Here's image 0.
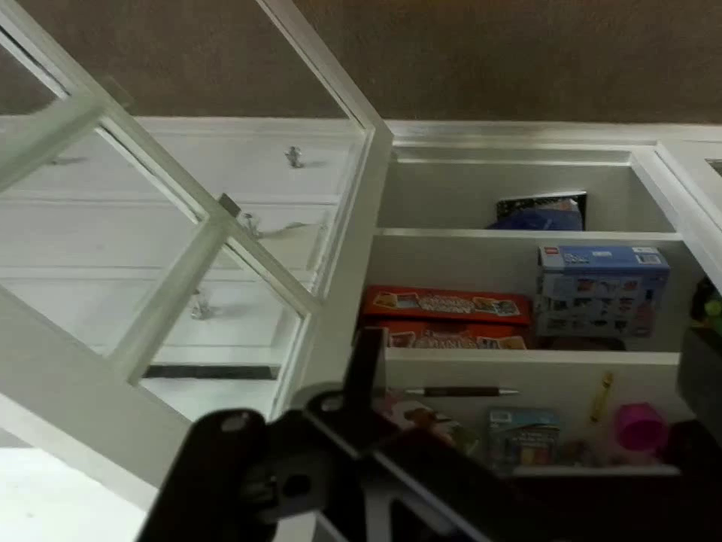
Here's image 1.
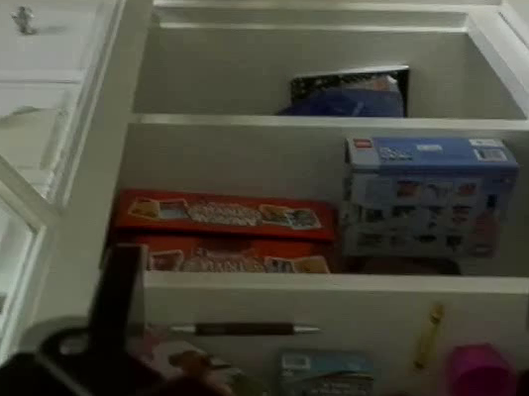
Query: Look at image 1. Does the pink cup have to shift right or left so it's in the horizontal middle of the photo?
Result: Left.
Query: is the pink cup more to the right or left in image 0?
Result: Right.
